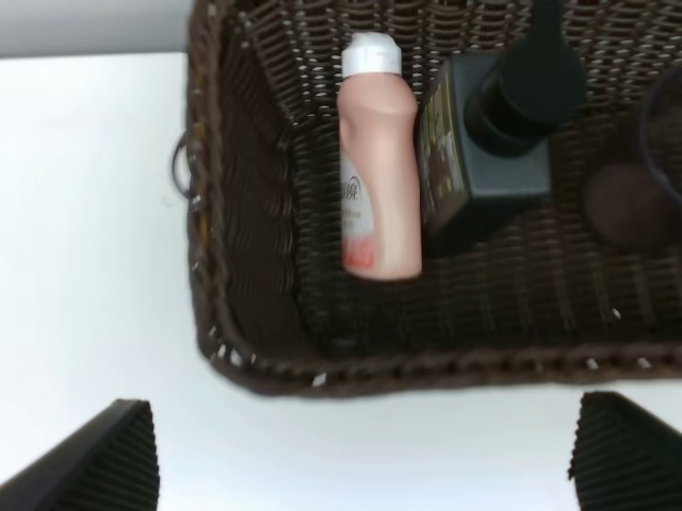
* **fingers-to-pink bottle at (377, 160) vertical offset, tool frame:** Up 0.6 cm
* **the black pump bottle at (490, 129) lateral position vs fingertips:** Right 4.8 cm
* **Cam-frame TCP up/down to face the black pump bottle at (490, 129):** Up
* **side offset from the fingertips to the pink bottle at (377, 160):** Right 1.1 cm
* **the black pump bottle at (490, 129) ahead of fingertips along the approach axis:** 12.5 cm
